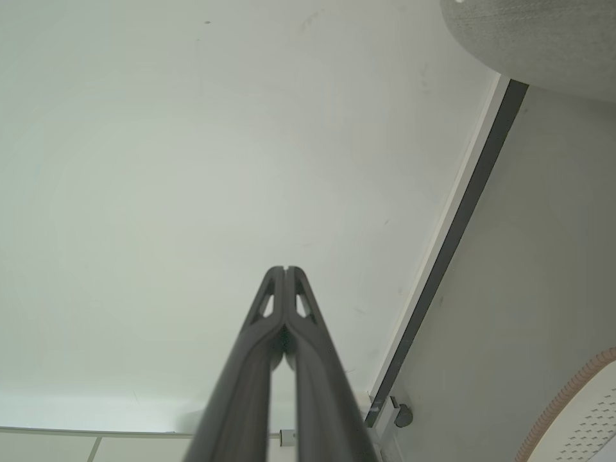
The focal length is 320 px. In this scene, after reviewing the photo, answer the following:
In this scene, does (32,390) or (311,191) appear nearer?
(311,191)

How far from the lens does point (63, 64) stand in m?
0.506

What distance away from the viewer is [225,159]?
0.617 metres

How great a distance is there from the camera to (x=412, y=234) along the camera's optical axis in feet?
2.475

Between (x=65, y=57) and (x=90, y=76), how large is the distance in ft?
0.141

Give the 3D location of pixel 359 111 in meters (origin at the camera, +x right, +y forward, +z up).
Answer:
(0.093, 0.607, 0.220)

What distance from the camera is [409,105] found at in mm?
613

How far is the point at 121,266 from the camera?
2.304 ft

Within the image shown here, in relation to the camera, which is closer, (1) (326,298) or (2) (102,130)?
(2) (102,130)

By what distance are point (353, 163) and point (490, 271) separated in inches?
14.44

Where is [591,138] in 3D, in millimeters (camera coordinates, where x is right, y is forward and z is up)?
(431, 497, 140)

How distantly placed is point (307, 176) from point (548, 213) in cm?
43.5

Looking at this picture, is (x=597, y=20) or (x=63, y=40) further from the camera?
(x=63, y=40)

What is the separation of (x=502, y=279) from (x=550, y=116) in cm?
30.6

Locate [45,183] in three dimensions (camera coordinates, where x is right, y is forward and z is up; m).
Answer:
(-0.521, 0.592, 0.095)

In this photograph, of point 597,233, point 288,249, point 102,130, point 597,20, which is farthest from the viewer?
point 288,249

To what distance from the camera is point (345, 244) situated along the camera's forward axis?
74.5 cm

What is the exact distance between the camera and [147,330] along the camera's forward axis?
0.805 m

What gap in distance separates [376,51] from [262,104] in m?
0.213

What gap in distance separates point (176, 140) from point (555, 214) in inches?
26.70

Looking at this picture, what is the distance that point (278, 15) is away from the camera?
519 millimetres

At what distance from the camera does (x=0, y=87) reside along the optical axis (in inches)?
19.87

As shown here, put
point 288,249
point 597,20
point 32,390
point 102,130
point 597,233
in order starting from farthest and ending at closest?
point 32,390 > point 288,249 > point 102,130 > point 597,233 > point 597,20
